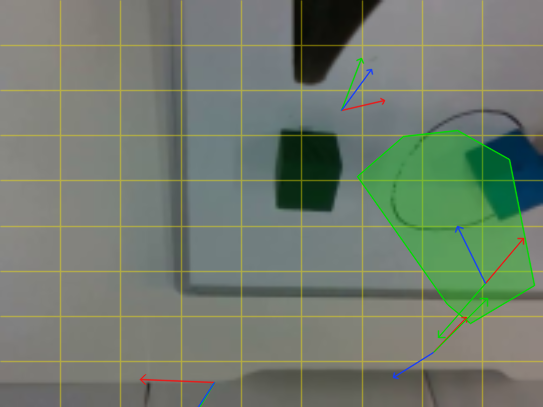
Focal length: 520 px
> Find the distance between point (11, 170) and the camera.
Approx. 46.2 cm.
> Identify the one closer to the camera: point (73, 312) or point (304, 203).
Point (304, 203).
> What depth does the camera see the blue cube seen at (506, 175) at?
Approx. 43.0 cm.
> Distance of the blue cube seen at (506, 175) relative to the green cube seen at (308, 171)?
Approx. 16.5 cm.
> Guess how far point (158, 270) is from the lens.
Approx. 55.9 cm.
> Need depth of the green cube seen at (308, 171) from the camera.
Approx. 41.2 cm.
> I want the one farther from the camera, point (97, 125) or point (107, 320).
Point (107, 320).
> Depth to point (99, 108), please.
Approx. 42.6 cm.
